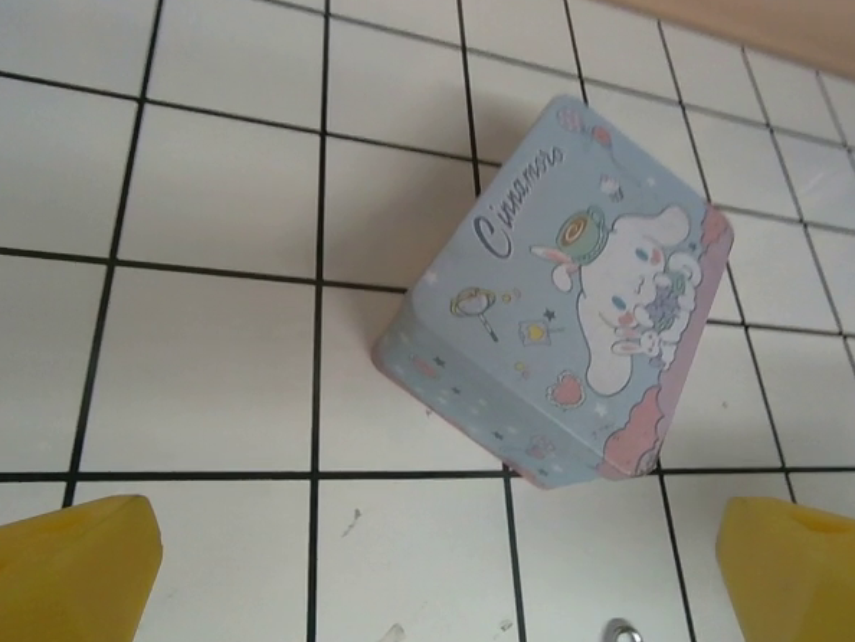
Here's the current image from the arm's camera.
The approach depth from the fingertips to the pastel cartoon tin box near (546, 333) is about 0.150 metres.
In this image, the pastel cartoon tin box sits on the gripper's right.
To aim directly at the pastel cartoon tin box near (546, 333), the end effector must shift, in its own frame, down.
